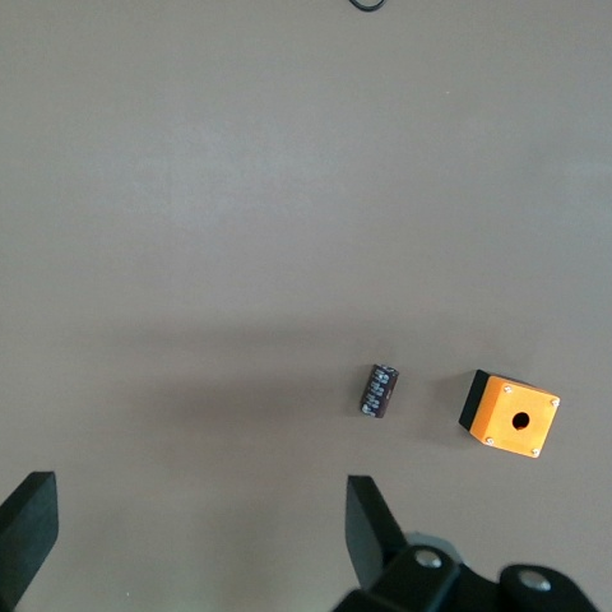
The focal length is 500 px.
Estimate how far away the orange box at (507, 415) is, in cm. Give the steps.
Actual span ≈ 8.1 cm
Opposite edges: (496, 447), (519, 382)
Span in the image = √((519 - 496)² + (447 - 382)²) = 69 px
Depth = focal length · actual span / span in the image = 500 · 8.1 / 69 = 58.7 cm
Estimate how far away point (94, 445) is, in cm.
63.6
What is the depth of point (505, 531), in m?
0.656
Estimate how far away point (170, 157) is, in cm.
58.5
